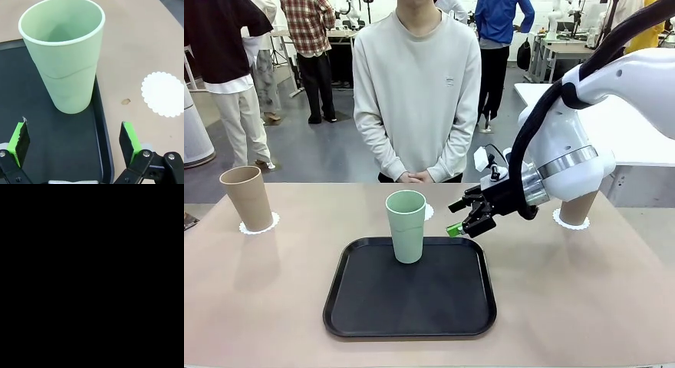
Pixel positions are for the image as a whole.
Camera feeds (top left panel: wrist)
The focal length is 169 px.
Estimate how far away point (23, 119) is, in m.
0.268
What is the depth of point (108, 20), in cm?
41.6
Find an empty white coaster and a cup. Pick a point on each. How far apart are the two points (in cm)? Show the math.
Empty white coaster: pixel (164, 94), depth ≈ 27.9 cm
Cup: pixel (63, 52), depth ≈ 14.1 cm
Difference in the image plane ≈ 18.4 cm
Depth difference = 27.9 − 14.1 = 13.8 cm
Straight-line distance = √(difference in the image plane² + depth difference²) = √(18.4² + 13.8²) = 23.0 cm
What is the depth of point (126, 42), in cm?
36.2
